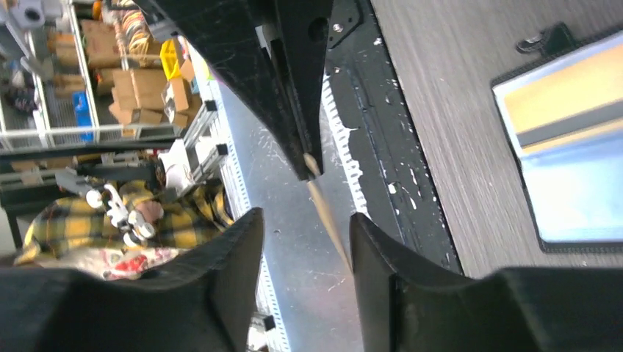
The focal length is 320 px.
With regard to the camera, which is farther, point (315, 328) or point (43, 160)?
point (43, 160)

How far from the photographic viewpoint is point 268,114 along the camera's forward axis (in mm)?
122

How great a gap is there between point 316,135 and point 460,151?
0.236 meters

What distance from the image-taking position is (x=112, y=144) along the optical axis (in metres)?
3.278

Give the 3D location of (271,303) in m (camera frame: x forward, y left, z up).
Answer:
(0.734, 0.097, -0.294)

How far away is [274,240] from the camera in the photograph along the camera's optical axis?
2.193ft

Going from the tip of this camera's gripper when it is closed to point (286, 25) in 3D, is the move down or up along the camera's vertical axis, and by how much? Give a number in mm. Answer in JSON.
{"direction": "up", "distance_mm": 63}

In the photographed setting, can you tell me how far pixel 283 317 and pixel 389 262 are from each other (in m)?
0.684

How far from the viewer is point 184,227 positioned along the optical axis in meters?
0.940

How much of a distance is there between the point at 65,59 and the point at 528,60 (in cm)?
379.1

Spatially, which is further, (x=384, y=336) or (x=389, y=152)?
(x=389, y=152)

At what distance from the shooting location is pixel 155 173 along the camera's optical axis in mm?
988

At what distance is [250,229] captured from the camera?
0.376 ft

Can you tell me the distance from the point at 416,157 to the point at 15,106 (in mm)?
3792

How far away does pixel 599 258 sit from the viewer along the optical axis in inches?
9.68

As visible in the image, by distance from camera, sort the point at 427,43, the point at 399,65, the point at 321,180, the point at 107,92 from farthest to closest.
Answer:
the point at 107,92 → the point at 321,180 → the point at 399,65 → the point at 427,43

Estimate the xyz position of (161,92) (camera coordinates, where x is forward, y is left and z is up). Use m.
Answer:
(2.993, 1.435, 0.803)

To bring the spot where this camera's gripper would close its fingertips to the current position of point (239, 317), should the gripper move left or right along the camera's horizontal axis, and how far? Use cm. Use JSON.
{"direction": "left", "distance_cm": 2.0}

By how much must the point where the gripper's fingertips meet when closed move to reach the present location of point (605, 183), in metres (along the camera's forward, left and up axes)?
(0.080, -0.216, 0.012)

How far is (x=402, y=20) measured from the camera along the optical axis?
13.72 inches

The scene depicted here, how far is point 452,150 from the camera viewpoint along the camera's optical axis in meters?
0.328

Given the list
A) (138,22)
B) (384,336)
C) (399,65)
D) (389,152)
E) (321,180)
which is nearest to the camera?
(384,336)

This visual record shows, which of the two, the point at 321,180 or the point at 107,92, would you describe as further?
the point at 107,92

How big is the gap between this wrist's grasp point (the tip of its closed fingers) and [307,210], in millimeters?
407

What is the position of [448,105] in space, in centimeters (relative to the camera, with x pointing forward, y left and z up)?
(32.4, -13.8, 7.3)

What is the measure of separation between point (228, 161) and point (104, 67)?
307.0cm

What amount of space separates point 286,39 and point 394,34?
0.993 ft
